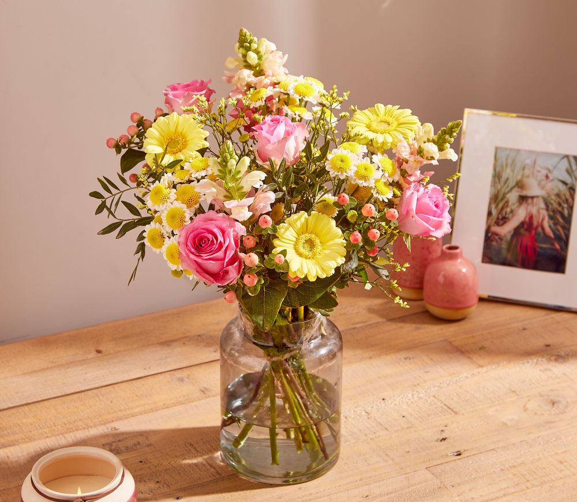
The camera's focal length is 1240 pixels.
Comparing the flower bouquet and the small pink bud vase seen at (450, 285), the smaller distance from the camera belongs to the flower bouquet.
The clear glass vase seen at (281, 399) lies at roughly 1.34 m from the camera.
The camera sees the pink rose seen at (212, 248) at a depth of 1.14 m.
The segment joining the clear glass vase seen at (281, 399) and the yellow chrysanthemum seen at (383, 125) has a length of 0.32 m.
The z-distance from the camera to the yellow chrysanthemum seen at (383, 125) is 1.23 m.
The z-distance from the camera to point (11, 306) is 1.73 m.
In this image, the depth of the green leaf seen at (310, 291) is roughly 1.24 m.
